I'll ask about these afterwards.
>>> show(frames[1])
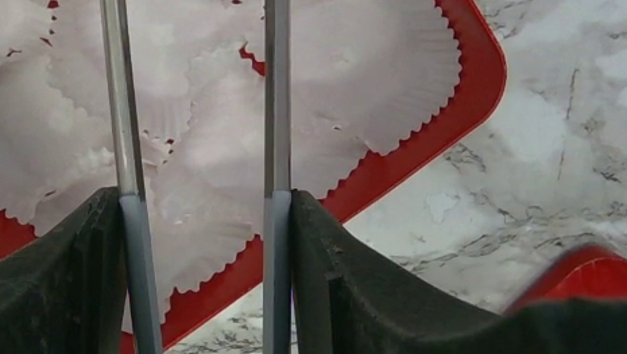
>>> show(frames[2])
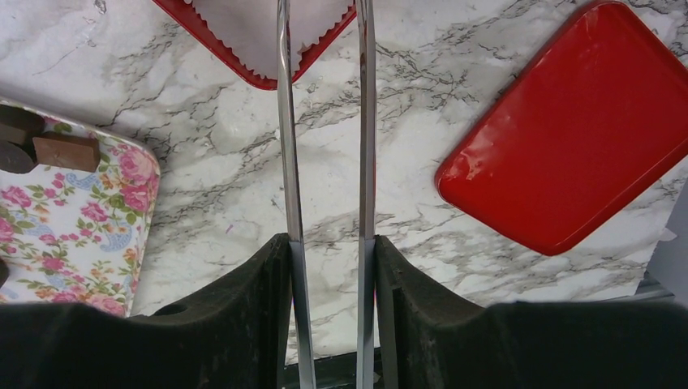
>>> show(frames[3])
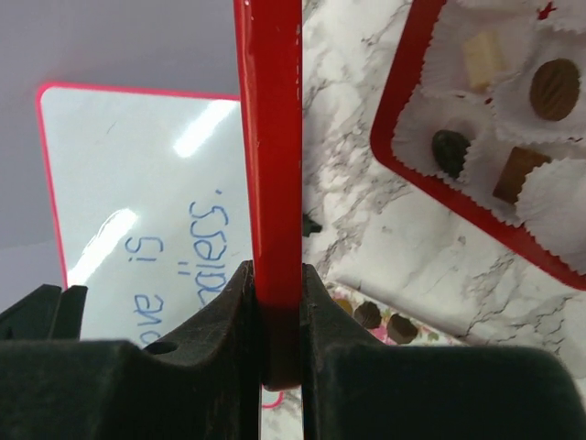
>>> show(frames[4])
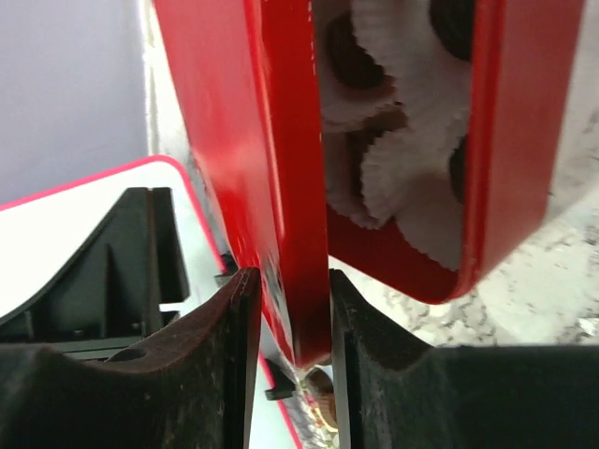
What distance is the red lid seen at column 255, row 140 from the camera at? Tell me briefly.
Around 10.7cm.

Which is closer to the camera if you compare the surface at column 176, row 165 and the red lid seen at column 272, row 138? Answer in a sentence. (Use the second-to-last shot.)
The red lid seen at column 272, row 138 is nearer the lens.

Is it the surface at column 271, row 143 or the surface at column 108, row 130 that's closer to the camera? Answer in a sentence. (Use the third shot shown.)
The surface at column 271, row 143 is closer to the camera.

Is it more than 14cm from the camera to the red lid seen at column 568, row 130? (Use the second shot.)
yes

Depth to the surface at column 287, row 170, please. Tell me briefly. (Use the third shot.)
9.1cm or so.

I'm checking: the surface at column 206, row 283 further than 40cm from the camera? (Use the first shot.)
no

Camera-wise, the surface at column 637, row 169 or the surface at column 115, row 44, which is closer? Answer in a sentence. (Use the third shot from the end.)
It looks like the surface at column 115, row 44 is nearer.

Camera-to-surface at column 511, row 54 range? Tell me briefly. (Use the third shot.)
25.4cm.

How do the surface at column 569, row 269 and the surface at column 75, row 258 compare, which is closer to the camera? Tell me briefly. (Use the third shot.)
The surface at column 569, row 269, I think.

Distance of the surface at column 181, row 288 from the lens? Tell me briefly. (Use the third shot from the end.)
Somewhere near 35.5cm.

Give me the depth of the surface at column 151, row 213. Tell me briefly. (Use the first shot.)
Depth: 24.2cm.

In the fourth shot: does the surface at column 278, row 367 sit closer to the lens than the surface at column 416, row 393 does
no

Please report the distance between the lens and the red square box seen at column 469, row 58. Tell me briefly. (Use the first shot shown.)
Approximately 23.2cm.

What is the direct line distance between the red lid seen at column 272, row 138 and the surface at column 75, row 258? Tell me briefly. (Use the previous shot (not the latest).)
About 50.4cm, straight-line.

